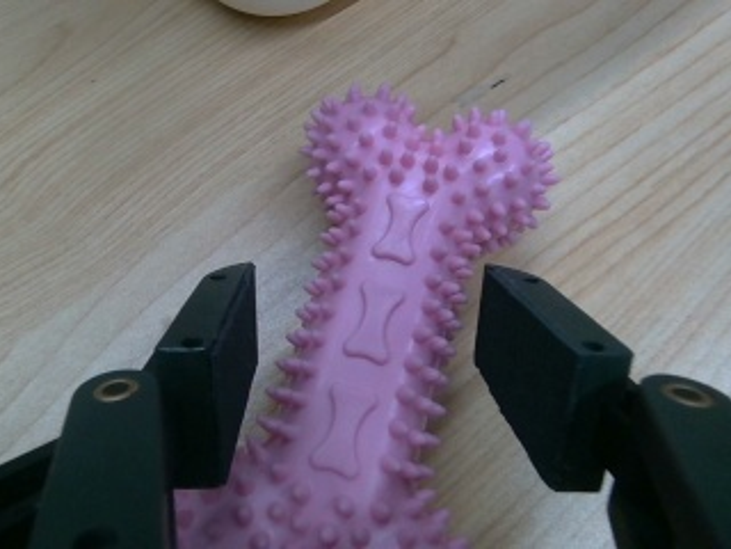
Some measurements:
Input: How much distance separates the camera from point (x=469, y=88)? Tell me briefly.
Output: It's about 151 mm away.
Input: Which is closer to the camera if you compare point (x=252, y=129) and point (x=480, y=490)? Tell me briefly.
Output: Going with point (x=480, y=490).
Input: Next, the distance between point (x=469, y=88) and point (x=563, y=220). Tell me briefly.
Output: ~49 mm
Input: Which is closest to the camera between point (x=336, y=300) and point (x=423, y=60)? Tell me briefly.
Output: The nearer one is point (x=336, y=300).
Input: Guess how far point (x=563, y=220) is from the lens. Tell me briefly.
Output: Close to 135 mm.
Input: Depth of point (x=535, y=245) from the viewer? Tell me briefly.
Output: Maybe 132 mm.
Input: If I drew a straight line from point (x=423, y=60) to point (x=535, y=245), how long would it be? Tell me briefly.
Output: Best guess: 68 mm.
